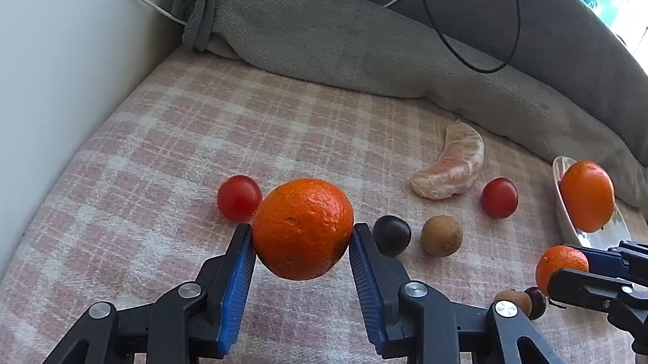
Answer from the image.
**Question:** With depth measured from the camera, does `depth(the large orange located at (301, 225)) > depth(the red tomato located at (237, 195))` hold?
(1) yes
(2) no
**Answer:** 2

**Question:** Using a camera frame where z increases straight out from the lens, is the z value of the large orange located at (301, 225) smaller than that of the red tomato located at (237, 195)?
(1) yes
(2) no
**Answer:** 1

